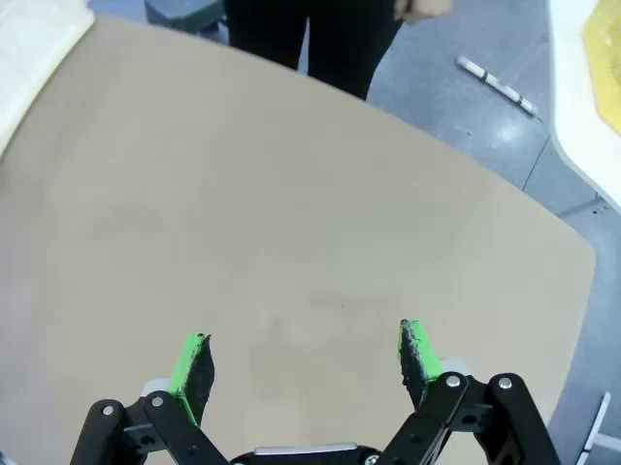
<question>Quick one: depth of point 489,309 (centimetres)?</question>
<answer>29 centimetres</answer>
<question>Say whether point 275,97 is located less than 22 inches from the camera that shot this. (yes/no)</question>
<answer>yes</answer>
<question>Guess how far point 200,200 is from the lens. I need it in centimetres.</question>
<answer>26 centimetres</answer>
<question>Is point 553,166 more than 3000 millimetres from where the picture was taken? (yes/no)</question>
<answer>no</answer>
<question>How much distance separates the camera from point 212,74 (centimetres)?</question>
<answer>28 centimetres</answer>
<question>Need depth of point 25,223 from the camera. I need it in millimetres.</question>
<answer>231 millimetres</answer>
